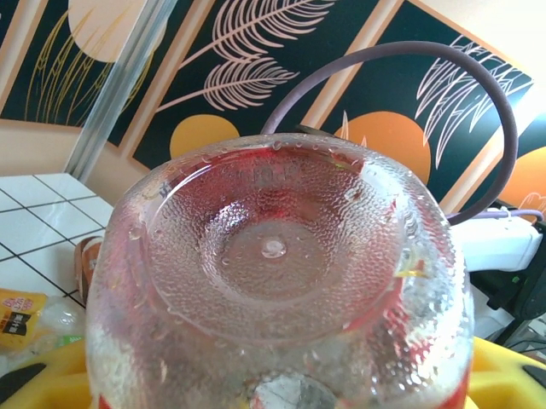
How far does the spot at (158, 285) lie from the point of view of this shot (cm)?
6.4 cm.
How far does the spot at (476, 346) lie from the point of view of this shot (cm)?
7.1 cm.
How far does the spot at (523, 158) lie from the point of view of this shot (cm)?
68.4 cm.
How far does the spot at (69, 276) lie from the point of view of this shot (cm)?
52.7 cm.
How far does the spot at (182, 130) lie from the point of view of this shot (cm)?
79.8 cm.
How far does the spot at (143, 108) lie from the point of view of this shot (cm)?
80.5 cm.
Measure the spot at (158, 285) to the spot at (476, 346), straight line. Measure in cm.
6.7 cm.
